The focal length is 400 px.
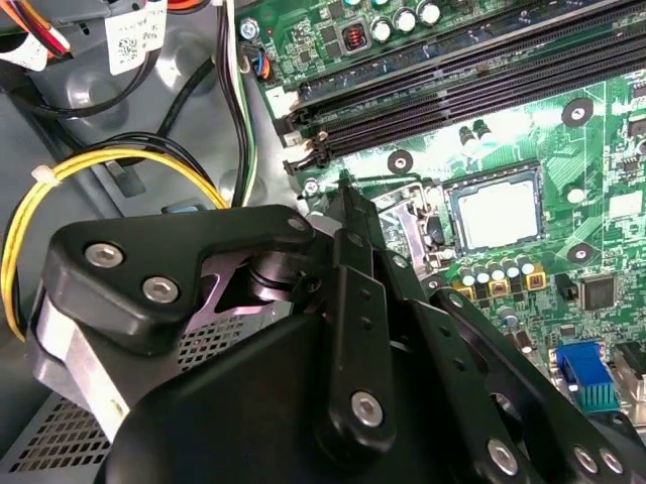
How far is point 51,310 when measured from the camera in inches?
2.88

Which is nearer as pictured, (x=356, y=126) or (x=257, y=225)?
(x=257, y=225)

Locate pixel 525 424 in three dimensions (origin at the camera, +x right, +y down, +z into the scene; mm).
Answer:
(48, 44, 94)

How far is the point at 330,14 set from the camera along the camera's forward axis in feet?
0.505

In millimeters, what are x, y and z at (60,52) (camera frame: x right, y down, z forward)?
(-80, -57, 121)

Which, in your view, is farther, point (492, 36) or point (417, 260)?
point (417, 260)

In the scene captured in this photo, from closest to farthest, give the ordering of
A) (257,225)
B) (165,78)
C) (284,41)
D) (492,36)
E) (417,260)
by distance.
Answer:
1. (257,225)
2. (492,36)
3. (284,41)
4. (165,78)
5. (417,260)

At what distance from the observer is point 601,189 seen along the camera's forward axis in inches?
7.17

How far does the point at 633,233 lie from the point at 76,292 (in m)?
0.231

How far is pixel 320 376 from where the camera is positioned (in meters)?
0.072

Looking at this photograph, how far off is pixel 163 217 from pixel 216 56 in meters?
0.097

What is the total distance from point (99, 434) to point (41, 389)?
4.9 centimetres

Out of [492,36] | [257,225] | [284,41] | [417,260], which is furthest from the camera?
[417,260]

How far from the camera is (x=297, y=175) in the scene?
19.4 centimetres

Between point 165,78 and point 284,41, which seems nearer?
point 284,41

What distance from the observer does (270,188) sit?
0.686ft

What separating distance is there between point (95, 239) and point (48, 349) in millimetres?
25

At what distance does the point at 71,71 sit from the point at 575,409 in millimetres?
235

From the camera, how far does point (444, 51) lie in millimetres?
131

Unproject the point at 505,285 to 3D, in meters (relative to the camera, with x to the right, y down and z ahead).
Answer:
(0.096, 0.025, 0.208)

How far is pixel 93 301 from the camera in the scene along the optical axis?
68 millimetres

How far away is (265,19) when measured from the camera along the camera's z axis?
15.8 cm

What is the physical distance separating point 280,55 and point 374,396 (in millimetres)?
144
